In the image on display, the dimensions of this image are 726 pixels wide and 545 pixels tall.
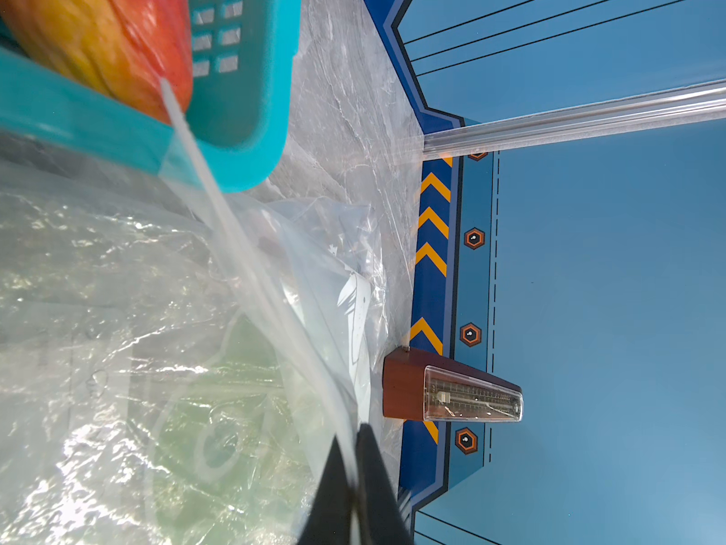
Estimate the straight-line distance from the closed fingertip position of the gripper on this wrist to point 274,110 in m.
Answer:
0.114

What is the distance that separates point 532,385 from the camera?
1.954 feet

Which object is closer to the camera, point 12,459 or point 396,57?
point 12,459

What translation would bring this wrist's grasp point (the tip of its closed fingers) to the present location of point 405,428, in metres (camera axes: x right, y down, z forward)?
(0.096, 0.274, 0.590)

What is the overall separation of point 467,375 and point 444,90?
19.63 inches

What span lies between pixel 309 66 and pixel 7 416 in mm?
324

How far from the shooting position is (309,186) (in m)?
0.311

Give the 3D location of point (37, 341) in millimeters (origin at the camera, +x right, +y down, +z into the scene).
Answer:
(-146, 29, 134)

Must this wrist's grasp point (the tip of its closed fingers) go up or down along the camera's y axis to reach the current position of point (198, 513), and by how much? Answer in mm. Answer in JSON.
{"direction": "down", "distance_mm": 104}

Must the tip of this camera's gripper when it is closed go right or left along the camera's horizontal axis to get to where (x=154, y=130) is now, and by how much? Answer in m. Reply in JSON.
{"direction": "left", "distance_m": 0.053}

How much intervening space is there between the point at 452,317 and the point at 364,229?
359mm

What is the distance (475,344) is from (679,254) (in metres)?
0.368

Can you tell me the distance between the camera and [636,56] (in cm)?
48.8

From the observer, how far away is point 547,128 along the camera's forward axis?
0.633 meters

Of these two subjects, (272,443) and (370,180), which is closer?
(272,443)

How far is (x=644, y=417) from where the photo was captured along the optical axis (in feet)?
1.704

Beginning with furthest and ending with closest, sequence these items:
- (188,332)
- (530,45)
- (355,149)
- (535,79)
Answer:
(535,79) → (530,45) → (355,149) → (188,332)

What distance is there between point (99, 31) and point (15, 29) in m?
0.022

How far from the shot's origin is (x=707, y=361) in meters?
0.497

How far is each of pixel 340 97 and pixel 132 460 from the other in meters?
0.364

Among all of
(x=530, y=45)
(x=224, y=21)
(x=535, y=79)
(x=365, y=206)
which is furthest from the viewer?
(x=535, y=79)

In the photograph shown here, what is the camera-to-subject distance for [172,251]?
7.35 inches

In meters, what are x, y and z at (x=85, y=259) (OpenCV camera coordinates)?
(-0.138, -0.006, 0.149)

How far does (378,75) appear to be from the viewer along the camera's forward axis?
1.487ft

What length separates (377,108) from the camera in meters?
0.452

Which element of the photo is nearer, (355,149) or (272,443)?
(272,443)

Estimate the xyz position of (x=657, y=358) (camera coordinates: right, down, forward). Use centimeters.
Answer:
(49.2, 13.4, 52.4)
